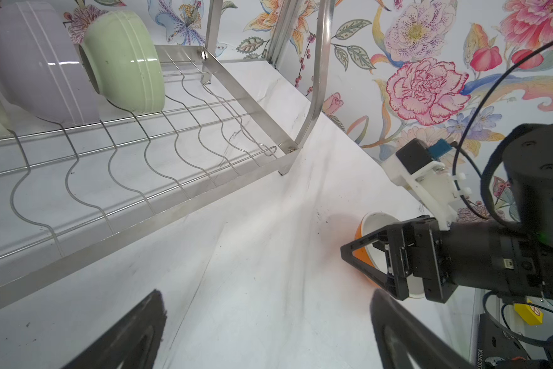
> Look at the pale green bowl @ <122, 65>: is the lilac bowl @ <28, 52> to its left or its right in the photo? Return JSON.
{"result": "left"}
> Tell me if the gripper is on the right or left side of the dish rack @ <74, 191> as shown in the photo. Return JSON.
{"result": "right"}
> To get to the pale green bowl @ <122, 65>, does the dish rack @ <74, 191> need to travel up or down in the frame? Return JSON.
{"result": "up"}
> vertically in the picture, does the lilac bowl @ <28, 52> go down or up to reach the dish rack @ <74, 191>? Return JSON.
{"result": "down"}
